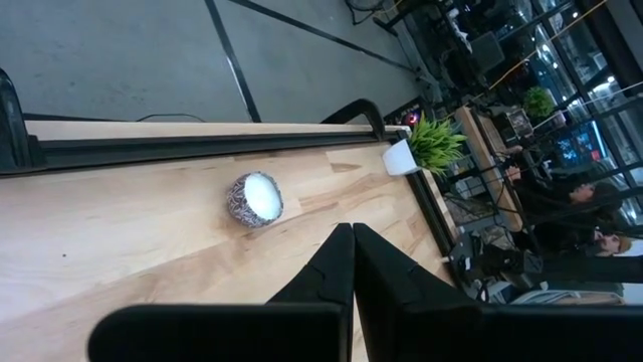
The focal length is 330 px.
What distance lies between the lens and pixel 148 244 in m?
0.286

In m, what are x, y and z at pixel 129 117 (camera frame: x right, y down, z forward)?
(-0.744, -0.255, 1.236)

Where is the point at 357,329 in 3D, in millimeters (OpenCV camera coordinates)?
(46, 199, 445)

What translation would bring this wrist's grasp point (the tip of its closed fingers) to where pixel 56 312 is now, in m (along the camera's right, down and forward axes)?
(-0.195, 0.070, 0.113)

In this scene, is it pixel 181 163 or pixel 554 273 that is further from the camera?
pixel 554 273

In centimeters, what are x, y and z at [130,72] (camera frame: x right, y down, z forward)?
(-78.6, -45.1, 131.1)

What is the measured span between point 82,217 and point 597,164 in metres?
3.500

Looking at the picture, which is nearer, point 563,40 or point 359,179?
point 359,179

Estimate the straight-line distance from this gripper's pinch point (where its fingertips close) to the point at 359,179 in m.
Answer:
0.515

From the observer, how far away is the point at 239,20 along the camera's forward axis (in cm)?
201.9

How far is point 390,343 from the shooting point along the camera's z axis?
0.066 m

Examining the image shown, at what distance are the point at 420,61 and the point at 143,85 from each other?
4078 millimetres

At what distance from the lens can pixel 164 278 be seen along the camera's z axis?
11.21 inches

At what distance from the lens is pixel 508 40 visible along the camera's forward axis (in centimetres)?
358.9

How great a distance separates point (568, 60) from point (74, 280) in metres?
4.224

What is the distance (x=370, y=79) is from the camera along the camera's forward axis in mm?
3341

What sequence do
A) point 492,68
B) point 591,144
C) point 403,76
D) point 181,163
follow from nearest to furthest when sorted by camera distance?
1. point 181,163
2. point 591,144
3. point 492,68
4. point 403,76

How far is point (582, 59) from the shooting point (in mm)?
3196

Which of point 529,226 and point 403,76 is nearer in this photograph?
point 529,226

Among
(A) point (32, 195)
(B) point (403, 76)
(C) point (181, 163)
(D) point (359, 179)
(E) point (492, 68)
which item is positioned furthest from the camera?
(B) point (403, 76)

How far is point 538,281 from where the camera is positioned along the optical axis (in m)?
0.662

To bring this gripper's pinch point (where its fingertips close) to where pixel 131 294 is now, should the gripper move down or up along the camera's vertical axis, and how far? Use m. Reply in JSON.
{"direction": "down", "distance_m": 0.070}

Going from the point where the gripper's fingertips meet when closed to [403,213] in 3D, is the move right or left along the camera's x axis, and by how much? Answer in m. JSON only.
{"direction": "right", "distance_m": 0.164}

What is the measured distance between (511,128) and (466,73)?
6.281 ft

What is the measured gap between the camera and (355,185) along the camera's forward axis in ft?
1.975

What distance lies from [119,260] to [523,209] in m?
2.129

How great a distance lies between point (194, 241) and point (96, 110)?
44.41 inches
